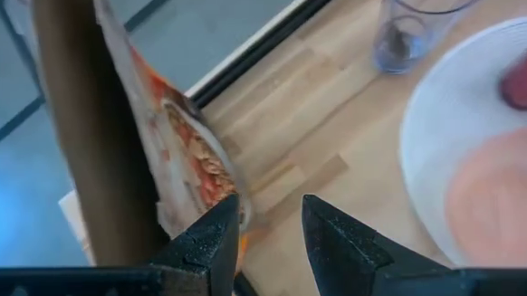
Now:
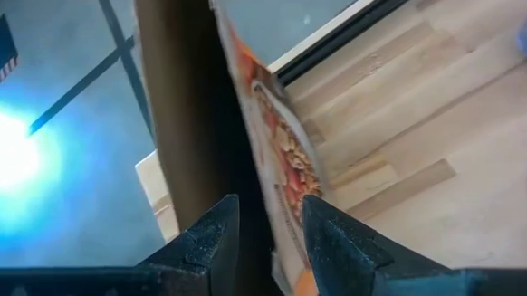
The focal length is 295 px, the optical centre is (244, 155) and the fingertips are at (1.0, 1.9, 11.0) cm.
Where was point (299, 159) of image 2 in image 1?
[214, 166]
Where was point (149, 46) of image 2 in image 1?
[52, 69]
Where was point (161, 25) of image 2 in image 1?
[65, 44]
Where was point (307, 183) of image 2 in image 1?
[222, 185]
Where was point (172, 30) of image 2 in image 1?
[75, 48]
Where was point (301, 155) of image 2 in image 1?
[216, 162]
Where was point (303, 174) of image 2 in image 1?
[219, 178]
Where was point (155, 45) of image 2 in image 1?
[58, 68]
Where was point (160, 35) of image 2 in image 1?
[63, 57]
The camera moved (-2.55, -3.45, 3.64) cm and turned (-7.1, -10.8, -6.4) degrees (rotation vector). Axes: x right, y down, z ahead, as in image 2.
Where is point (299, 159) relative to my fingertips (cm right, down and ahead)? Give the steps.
Same point in image 1: (214, 166)
Lens distortion: small
Corrected for the turn = (214, 166) rotated by (7.1, 10.8, 6.4) degrees = (271, 129)
Shift in y = 129 - 159 = -30 px
Pixels from centre = 129 - 155 = -26 px
Depth = (focal length · move down - pixels from centre · move ahead) / shift = (295 · (-3.45) - (-26) · 3.64) / (-30) = (-1017.75 - (-94.64)) / (-30) = -923.11 / (-30) = 30.8 cm
Right of the camera = (x - centre x) · depth / focal length = (299 - 244) · 30.8 / 295 = 5.7 cm
Down from the camera = (y - centre y) · depth / focal length = (159 - 155) · 30.8 / 295 = 0.4 cm
From the fingertips = (right, down, depth) - fingertips = (5.7, 0.4, 30.8) - (1.0, 1.9, 11.0) = (4.7, -1.5, 19.8) cm
If I closed now, would that point be between the fingertips? no
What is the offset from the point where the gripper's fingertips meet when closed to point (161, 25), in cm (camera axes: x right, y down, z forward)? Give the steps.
Same point in image 1: (65, 44)
Lens distortion: small
Corrected for the turn = (65, 44) rotated by (7.1, 10.8, 6.4) degrees = (141, -4)
Shift in y = -4 - 25 = -29 px
Pixels from centre = -4 - 155 = -159 px
Depth = (focal length · move down - pixels from centre · move ahead) / shift = (295 · (-3.45) - (-159) · 3.64) / (-29) = (-1017.75 - (-578.76)) / (-29) = -438.99 / (-29) = 15.1 cm
Right of the camera = (x - centre x) · depth / focal length = (161 - 244) · 15.1 / 295 = -4.2 cm
Down from the camera = (y - centre y) · depth / focal length = (25 - 155) · 15.1 / 295 = -6.7 cm
From the fingertips = (right, down, depth) - fingertips = (-4.2, -6.7, 15.1) - (1.0, 1.9, 11.0) = (-5.2, -8.6, 4.1) cm
If I closed now, would that point be between the fingertips? no
